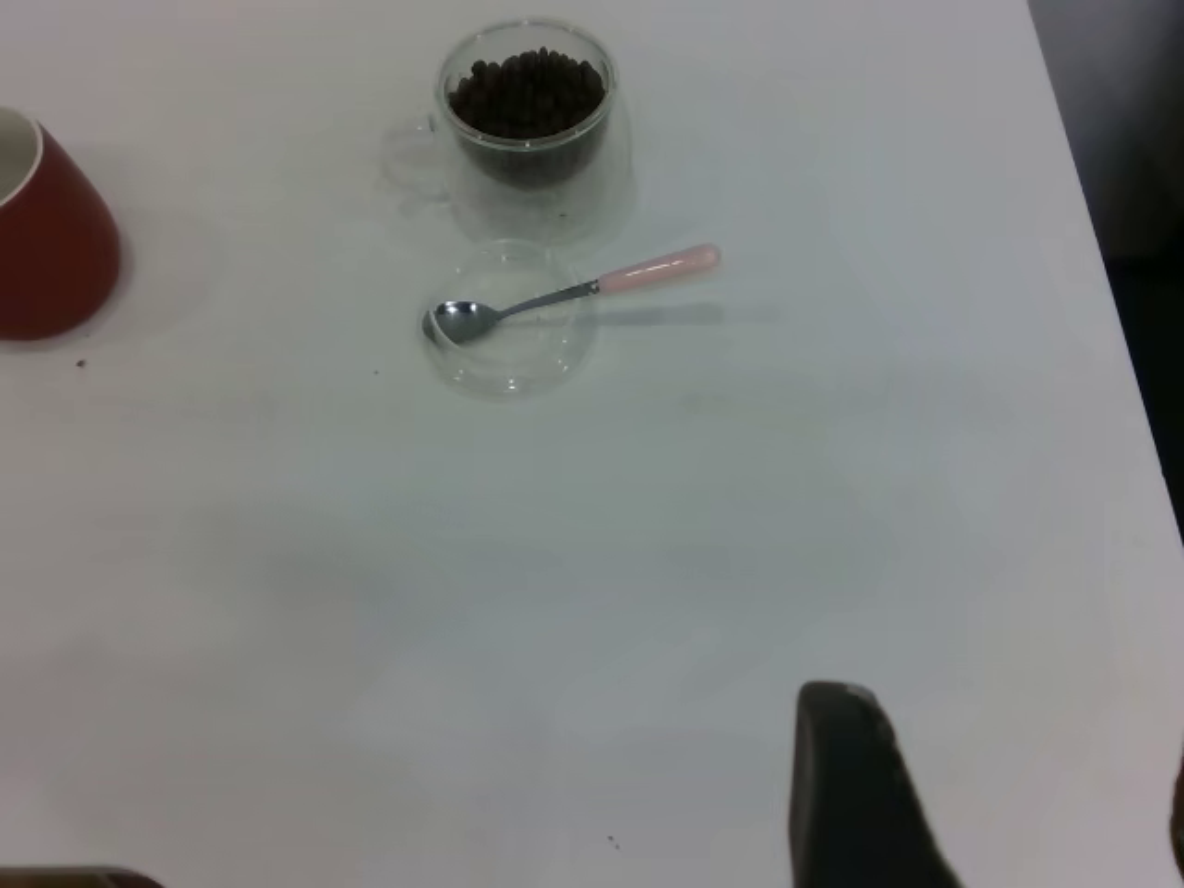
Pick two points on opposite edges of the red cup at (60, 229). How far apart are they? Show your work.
Actual size ≈ 8.9 cm
Opposite edges: (60, 147), (60, 332)
Size in pixels = 332 - 147 = 185 px
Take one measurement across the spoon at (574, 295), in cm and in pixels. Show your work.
Actual size ≈ 15.1 cm
Opposite edges: (422, 329), (716, 264)
Size in pixels = √((716 - 422)² + (329 - 264)²) = 301 px
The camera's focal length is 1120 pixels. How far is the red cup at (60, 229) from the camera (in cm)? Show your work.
Distance = focal length × actual size / size in pixels = 1120 × 8.9 / 185 = 53.9 cm
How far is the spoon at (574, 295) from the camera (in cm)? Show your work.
Distance = focal length × actual size / size in pixels = 1120 × 15.1 / 301 = 56.2 cm
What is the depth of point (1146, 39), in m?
0.970
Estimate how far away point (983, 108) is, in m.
0.625
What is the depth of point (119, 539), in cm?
51.7
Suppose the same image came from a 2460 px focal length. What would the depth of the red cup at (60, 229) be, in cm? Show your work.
Distance = focal length × actual size / size in pixels = 2460 × 8.9 / 185 = 118.3 cm
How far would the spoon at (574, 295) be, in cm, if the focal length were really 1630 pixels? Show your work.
Distance = focal length × actual size / size in pixels = 1630 × 15.1 / 301 = 81.8 cm
